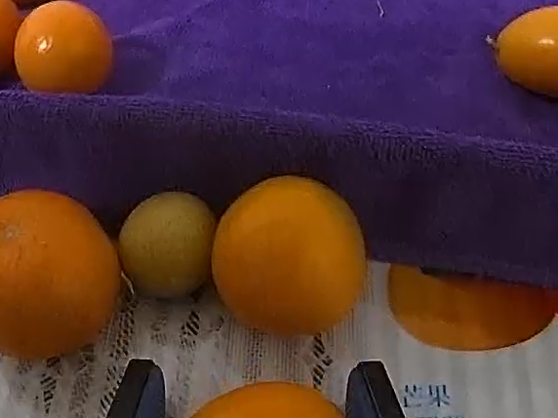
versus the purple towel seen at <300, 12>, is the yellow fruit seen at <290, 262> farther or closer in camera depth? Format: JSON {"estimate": "closer"}
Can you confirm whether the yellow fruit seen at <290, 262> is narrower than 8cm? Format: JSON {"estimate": true}
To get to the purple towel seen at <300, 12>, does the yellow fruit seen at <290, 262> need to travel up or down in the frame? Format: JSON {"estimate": "up"}
